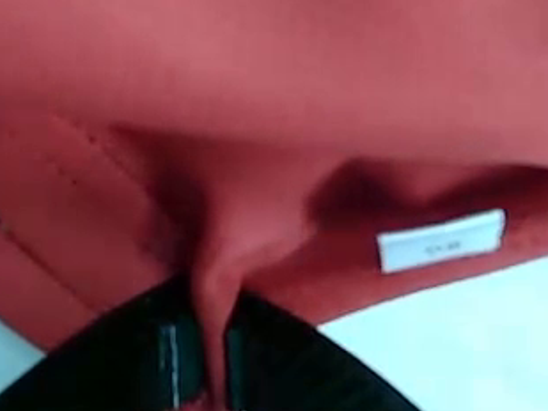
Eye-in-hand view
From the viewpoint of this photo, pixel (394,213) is 134 millimeters away.
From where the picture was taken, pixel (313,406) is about 102 millimeters away.
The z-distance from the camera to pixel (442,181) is 135 millimeters.
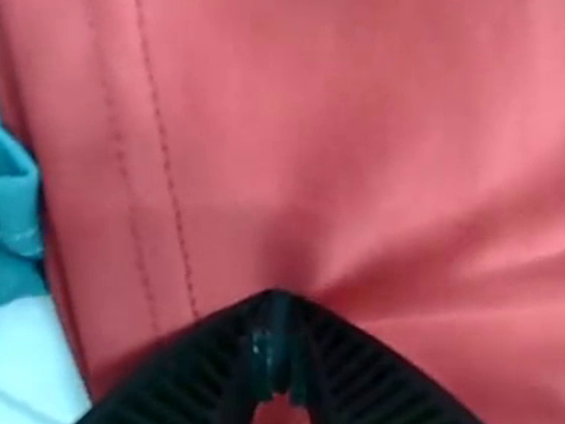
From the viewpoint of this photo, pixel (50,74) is 100 millimeters away.
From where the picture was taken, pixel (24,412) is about 125 millimeters away.
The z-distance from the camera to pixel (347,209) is 119 millimeters.
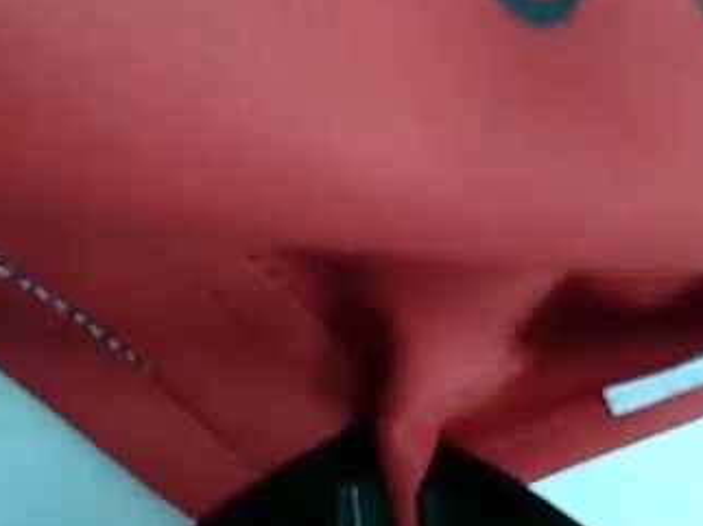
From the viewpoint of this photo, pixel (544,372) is 129 millimeters away.
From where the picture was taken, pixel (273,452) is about 128 millimeters away.
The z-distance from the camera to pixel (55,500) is 130 millimeters.
